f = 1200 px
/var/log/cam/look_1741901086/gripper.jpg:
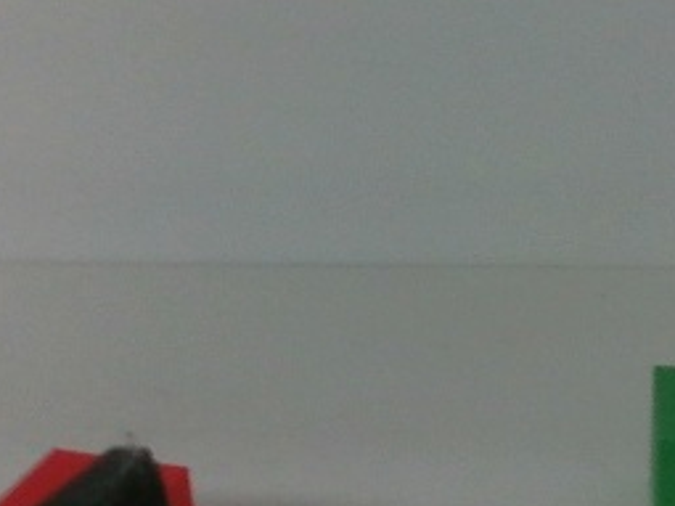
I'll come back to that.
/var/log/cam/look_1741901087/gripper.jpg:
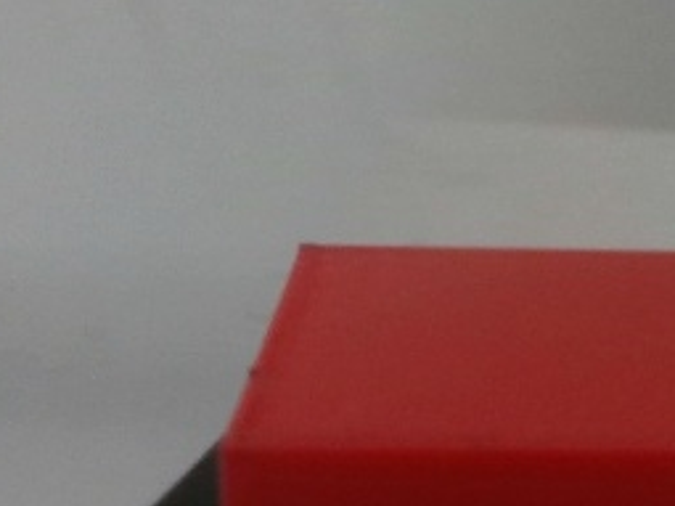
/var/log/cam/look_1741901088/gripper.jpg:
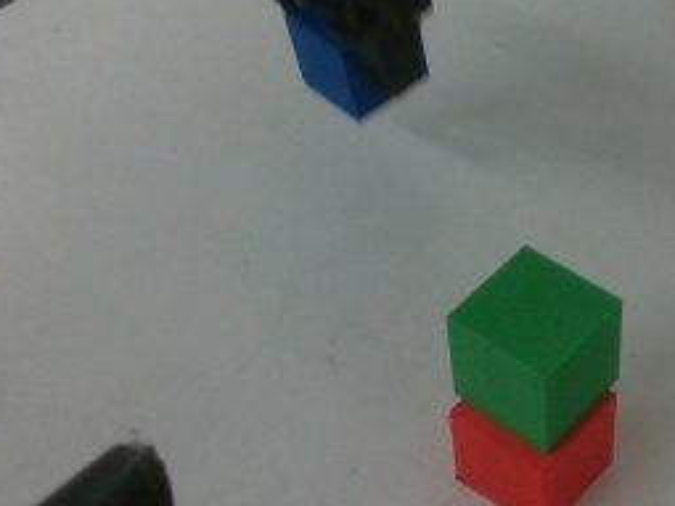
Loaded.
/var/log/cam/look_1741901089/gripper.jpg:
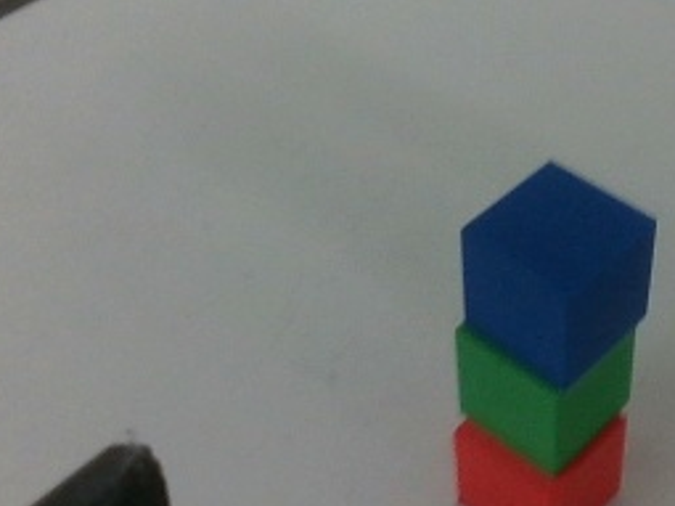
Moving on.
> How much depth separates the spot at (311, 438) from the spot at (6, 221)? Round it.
about 0.12 meters
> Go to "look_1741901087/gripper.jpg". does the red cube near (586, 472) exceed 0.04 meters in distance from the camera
yes
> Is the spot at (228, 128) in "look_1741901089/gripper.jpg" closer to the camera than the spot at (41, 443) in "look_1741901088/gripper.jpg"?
no
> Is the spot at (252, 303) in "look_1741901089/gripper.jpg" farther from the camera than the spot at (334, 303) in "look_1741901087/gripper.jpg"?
yes
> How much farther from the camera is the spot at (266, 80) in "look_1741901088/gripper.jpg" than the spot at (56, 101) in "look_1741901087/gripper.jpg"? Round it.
0.53 meters
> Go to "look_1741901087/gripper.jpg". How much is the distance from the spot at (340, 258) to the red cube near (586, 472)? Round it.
about 0.07 meters
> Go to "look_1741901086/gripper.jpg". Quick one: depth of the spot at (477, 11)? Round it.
about 0.61 meters
